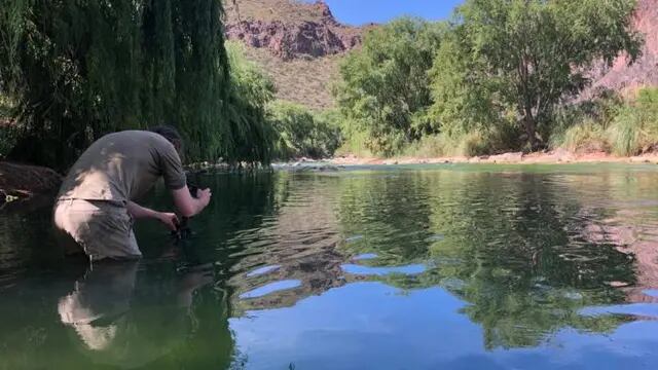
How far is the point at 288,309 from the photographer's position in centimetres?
419

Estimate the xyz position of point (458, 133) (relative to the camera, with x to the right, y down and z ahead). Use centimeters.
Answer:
(930, -374, 4466)

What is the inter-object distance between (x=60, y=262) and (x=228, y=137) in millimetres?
12446

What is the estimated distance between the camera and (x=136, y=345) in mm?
3393

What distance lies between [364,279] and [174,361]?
2.21m

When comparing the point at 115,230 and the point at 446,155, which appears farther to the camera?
the point at 446,155

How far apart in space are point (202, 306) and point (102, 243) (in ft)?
5.76

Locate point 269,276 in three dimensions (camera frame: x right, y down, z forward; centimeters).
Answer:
(-49, 77, 516)

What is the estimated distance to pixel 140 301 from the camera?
14.2 ft

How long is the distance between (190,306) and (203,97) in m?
7.33

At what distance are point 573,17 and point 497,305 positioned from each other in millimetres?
40773

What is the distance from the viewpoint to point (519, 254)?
19.4 feet

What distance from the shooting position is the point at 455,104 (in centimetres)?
4247

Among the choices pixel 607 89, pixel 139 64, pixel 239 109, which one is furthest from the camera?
pixel 607 89

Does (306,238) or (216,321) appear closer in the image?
(216,321)

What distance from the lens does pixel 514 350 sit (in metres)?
3.28

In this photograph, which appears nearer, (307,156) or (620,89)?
(620,89)

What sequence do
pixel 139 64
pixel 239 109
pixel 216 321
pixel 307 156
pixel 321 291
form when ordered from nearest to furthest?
pixel 216 321 < pixel 321 291 < pixel 139 64 < pixel 239 109 < pixel 307 156

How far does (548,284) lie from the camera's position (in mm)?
4680

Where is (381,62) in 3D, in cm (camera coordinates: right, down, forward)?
(473, -1096, 5528)

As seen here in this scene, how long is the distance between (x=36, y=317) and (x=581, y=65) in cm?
4450

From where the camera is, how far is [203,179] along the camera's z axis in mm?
22812

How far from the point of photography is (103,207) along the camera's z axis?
5.36 m
